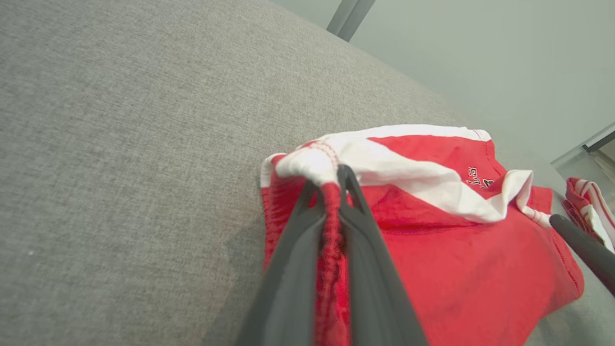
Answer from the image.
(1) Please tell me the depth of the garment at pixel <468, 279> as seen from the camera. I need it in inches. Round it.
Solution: 6 in
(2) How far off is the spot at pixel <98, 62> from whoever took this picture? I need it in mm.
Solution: 147 mm
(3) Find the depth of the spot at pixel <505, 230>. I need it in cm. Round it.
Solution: 19 cm
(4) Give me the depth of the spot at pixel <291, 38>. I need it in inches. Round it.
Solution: 11 in
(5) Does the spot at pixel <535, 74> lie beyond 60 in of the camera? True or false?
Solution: False
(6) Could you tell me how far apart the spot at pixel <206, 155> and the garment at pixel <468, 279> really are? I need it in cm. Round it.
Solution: 16 cm
